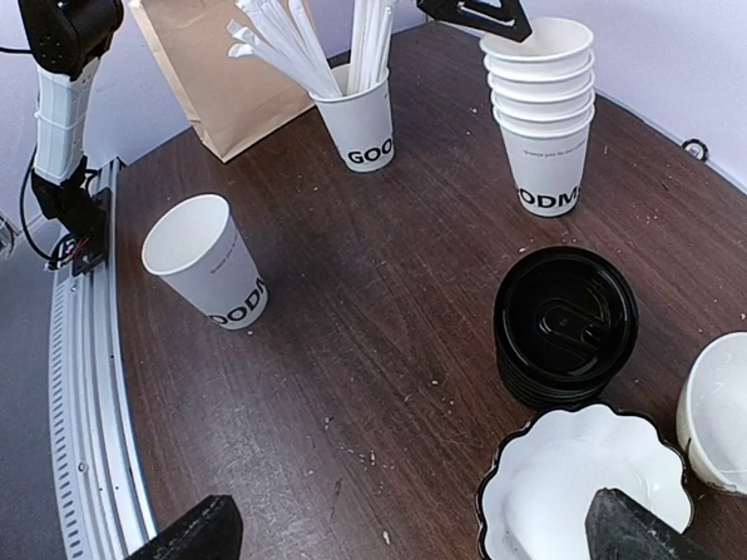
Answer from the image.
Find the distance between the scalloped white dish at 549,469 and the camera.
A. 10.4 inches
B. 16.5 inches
A
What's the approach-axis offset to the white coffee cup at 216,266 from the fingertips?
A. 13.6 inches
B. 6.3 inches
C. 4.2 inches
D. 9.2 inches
D
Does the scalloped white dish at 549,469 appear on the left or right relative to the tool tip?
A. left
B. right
B
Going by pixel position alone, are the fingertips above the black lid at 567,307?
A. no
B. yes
A
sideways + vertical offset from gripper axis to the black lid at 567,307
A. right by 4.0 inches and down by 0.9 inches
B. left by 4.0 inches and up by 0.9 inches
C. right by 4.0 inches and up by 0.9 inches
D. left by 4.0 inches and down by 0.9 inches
A
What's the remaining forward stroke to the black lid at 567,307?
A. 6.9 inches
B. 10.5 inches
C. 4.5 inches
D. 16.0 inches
A
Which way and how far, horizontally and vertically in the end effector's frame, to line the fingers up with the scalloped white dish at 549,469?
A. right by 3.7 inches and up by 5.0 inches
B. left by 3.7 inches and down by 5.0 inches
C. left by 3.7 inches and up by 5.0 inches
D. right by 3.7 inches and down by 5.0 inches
D
